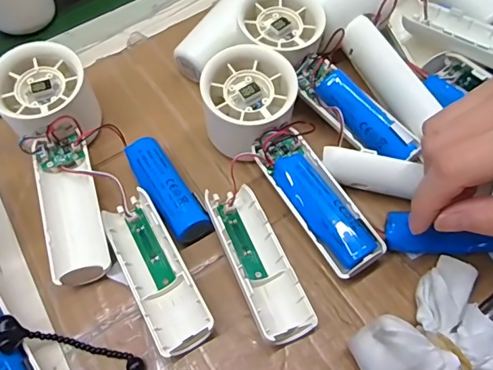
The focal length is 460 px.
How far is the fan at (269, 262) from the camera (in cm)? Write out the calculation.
Edges: (219, 52), (348, 278)
Actual size ~ 15.3 cm
Apparent size = sqrt((348 - 219)**2 + (278 - 52)**2) = 260 px
Distance = focal length * actual size / apparent size = 460 * 15.3 / 260 = 27.1 cm
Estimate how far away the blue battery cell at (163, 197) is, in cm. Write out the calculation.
Edges: (133, 141), (200, 238)
Actual size ~ 7.4 cm
Apparent size = sqrt((200 - 133)**2 + (238 - 141)**2) = 118 px
Distance = focal length * actual size / apparent size = 460 * 7.4 / 118 = 28.8 cm
